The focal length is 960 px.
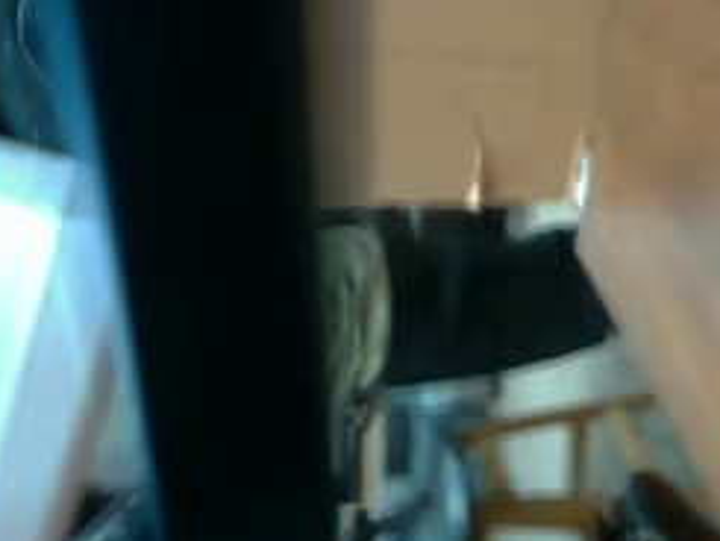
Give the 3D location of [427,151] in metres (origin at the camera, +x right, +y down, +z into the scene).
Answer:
(0.068, -0.118, 0.933)

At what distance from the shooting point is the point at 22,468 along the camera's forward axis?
281mm

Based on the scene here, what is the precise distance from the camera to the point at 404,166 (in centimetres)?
94.1

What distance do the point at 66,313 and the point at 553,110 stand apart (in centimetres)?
72.3

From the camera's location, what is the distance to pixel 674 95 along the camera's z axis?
0.70 meters

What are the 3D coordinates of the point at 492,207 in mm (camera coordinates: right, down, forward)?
(137, -66, 972)

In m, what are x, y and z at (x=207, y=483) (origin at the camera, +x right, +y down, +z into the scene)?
(-0.010, 0.014, 0.065)

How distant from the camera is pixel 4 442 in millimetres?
273

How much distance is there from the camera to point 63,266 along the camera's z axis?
245 mm

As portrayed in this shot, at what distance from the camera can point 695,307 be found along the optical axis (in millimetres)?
686

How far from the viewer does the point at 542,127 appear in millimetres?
915

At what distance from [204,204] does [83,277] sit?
0.21 metres

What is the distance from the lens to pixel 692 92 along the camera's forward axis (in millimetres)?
671

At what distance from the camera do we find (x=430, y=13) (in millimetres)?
868
